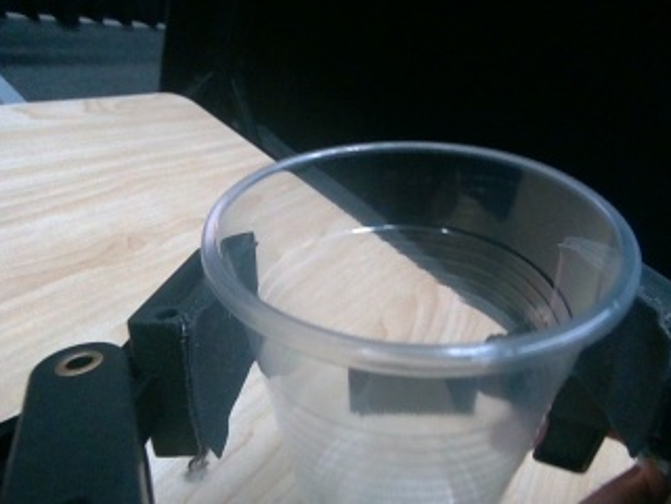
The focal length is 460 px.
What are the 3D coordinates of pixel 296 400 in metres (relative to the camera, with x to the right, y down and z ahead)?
(-0.006, 0.024, 0.074)

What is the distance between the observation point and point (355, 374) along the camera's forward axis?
0.06 m

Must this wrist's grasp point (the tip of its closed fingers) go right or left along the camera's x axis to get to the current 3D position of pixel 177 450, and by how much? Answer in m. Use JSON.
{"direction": "left", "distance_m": 0.043}

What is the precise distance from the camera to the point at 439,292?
0.478ft

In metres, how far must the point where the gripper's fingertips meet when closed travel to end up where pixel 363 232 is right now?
0.03

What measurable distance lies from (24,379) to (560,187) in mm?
249

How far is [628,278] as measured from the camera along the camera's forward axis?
69 mm

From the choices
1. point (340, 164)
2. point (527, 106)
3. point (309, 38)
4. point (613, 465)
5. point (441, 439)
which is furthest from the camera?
point (309, 38)

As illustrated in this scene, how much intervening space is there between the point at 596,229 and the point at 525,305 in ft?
0.13

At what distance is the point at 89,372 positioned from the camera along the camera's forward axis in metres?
0.07

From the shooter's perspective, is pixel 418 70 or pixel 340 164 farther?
pixel 418 70

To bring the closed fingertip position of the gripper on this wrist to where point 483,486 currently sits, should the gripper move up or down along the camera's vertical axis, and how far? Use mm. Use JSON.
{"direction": "down", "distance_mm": 35}

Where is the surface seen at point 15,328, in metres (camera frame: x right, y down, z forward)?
(-0.165, 0.040, 0.246)

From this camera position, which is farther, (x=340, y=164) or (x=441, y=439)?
(x=340, y=164)

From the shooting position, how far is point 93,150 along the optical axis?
0.38 metres

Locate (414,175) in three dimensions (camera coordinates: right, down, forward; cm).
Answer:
(2.2, -2.2, 12.8)

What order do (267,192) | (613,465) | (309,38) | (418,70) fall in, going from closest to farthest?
(267,192)
(613,465)
(418,70)
(309,38)

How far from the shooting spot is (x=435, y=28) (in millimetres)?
791

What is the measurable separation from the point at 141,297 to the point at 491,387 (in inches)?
10.41

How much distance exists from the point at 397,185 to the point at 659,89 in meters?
0.67

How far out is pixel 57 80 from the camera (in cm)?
161.6

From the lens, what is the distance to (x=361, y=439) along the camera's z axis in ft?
0.24

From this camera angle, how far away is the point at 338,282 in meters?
0.14

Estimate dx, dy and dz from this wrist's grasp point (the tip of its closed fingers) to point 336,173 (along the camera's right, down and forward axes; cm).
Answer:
(-1.7, -2.8, 0.9)

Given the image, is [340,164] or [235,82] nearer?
[340,164]

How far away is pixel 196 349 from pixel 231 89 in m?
1.36

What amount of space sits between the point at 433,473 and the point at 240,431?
185 millimetres
